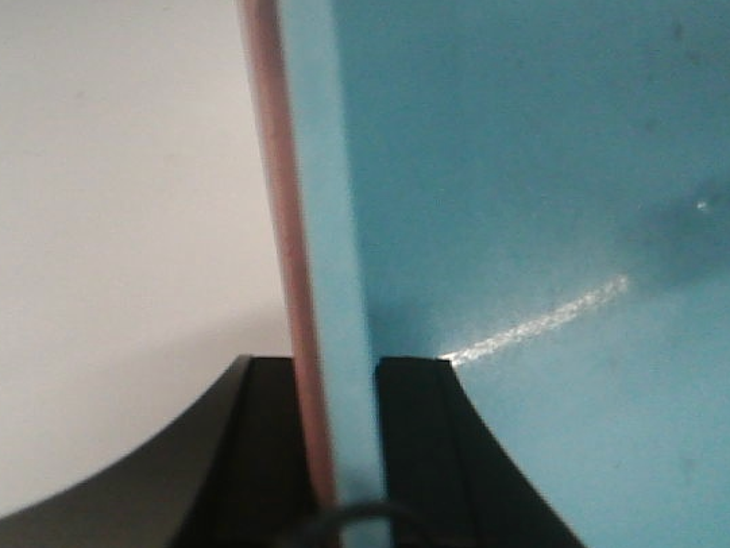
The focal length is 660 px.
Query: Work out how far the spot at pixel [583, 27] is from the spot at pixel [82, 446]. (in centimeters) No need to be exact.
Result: 24 centimetres
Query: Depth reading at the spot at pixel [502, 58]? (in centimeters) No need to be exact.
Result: 16 centimetres
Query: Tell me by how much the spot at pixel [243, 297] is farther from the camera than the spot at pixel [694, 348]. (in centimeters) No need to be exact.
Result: 10 centimetres
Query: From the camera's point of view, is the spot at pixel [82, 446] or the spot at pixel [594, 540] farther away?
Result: The spot at pixel [82, 446]
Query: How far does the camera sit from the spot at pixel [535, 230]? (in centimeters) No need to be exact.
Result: 17 centimetres
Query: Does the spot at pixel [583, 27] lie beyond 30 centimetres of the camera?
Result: No
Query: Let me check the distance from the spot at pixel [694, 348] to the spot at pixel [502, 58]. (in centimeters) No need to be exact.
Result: 10 centimetres
